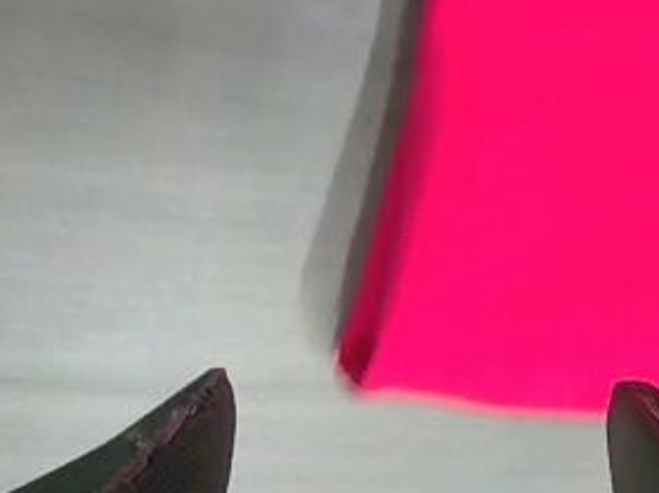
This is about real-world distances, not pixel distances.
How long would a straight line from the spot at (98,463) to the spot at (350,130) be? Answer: 12.7 centimetres.
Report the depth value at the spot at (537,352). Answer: 24.9 centimetres.
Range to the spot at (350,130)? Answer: 21.9 centimetres.
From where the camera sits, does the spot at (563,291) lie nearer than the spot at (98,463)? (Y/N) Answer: N.
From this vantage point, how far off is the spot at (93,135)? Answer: 20.7 centimetres.
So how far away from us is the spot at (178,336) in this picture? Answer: 23.3 centimetres.
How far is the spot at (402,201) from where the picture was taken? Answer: 22.3 centimetres.
